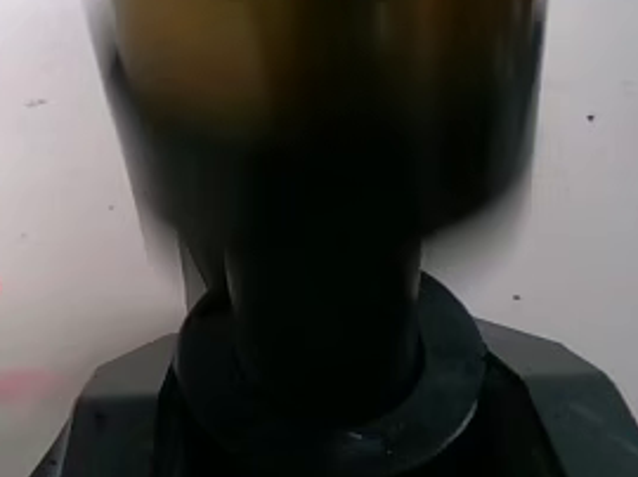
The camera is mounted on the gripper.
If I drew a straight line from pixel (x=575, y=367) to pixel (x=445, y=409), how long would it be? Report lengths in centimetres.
approximately 1.2 centimetres
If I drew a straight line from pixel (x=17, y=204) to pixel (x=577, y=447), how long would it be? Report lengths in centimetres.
approximately 9.3 centimetres
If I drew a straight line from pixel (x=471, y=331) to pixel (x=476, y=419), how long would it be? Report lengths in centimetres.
approximately 0.8 centimetres
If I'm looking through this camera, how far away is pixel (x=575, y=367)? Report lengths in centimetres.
approximately 8.0 centimetres
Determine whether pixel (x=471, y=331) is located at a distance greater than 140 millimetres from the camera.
no
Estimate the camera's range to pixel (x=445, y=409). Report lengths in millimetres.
approximately 78 millimetres
